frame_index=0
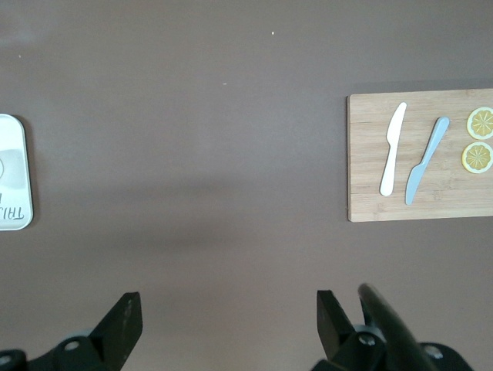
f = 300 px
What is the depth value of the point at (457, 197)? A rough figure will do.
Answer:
22 in.
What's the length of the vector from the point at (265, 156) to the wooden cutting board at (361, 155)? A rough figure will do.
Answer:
7 in.
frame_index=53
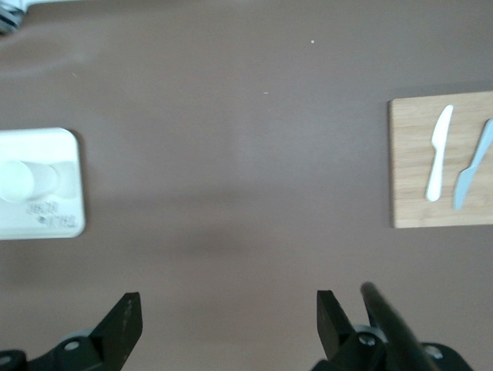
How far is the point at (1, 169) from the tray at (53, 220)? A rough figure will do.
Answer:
5 in.
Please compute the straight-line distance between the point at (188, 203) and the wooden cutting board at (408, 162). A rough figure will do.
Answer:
17 in.
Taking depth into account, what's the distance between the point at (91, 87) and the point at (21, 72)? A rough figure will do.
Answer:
6 in.
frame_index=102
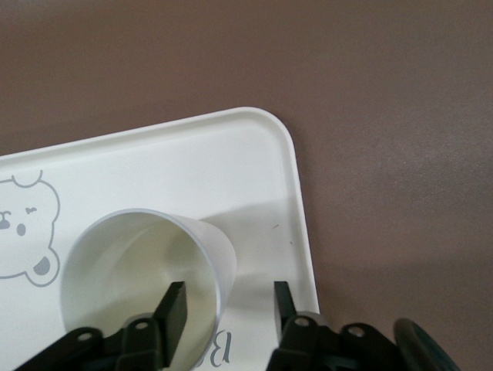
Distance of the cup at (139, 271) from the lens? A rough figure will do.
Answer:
7 in.
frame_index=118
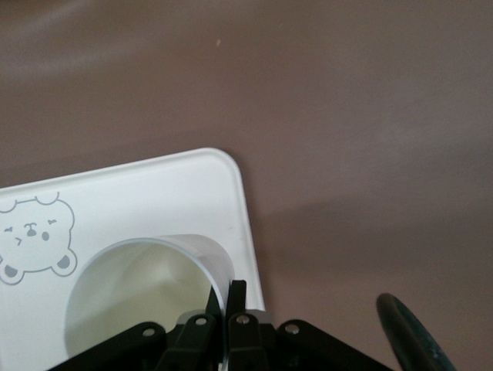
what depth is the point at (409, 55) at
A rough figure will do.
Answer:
11 in.
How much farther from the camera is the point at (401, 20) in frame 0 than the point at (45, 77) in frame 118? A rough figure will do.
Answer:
9 in.
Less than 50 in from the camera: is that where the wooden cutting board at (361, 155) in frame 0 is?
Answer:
Yes.
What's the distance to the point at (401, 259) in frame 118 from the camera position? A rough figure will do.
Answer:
11 in.
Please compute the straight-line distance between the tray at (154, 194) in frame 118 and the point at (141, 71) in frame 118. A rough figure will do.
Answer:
5 in.
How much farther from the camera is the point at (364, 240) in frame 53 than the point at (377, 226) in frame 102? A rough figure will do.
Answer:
15 in.
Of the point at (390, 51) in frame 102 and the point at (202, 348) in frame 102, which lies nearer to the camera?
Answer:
The point at (202, 348) in frame 102.
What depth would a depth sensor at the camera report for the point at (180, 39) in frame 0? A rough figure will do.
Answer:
22 in.
